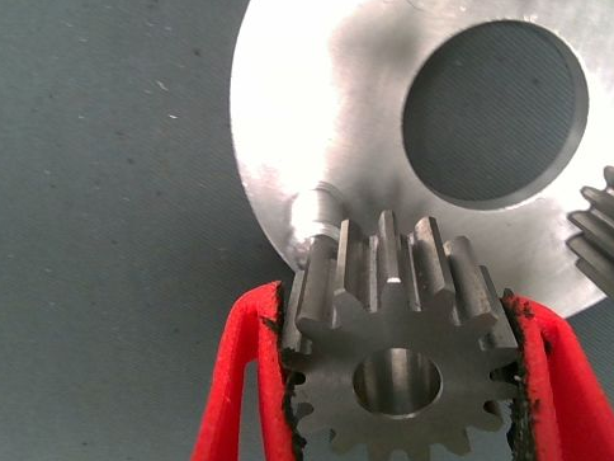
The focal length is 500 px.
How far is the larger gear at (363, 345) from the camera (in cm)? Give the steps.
True size ~ 3.8 cm
Opposite edges: (285, 360), (506, 320)
Apparent size = sqrt((506 - 285)**2 + (360 - 320)**2) = 225 px
Depth = focal length * true size / apparent size = 500 * 3.8 / 225 = 8.4 cm
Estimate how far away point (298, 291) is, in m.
0.089
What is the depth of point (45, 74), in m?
0.126
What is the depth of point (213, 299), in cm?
15.2
